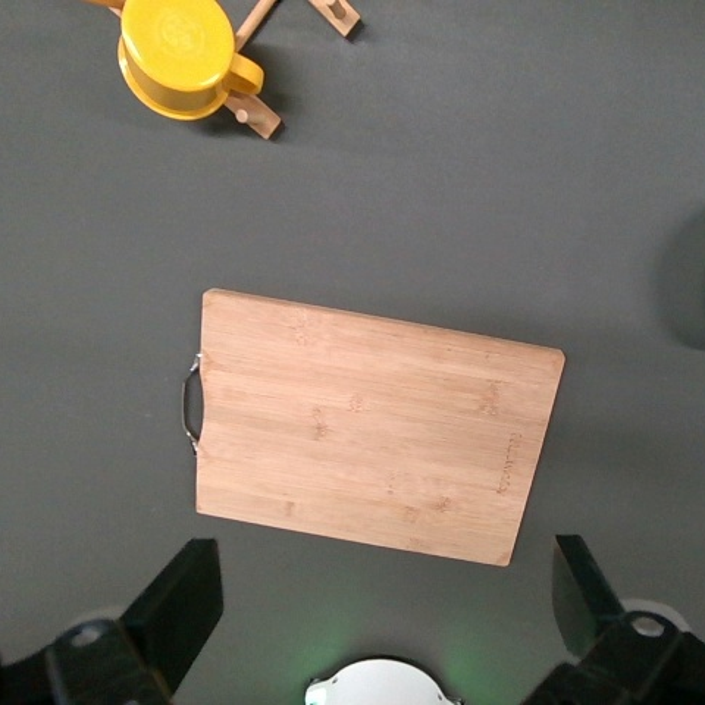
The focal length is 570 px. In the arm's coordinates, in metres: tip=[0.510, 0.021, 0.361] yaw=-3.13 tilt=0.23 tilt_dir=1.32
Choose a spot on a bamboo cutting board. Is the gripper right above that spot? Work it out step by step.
Bamboo cutting board: at (375, 441)
Going straight down, the gripper lands at: (436, 302)
Error right in the picture ≈ -0.061 m
Error up in the picture ≈ -0.135 m
Picture right, in the arm's axes = (cos(yaw), sin(yaw)) = (cos(-3.13), sin(-3.13)) = (-1.000, -0.012)
Picture up, in the arm's axes = (-sin(yaw), cos(yaw)) = (0.012, -1.000)
Move = error right * picture right + error up * picture up = -0.061 * (-1.000, -0.012) + (-0.135) * (0.012, -1.000) = (0.059, 0.136) m
Goal = tip + move = (0.510, 0.021) + (0.059, 0.136) = (0.569, 0.157) m
Length of the move = sqrt(0.059^2 + 0.136^2) = 0.148 m
Lined up (within 0.02 m)? 0.148 >= 0.02, so no
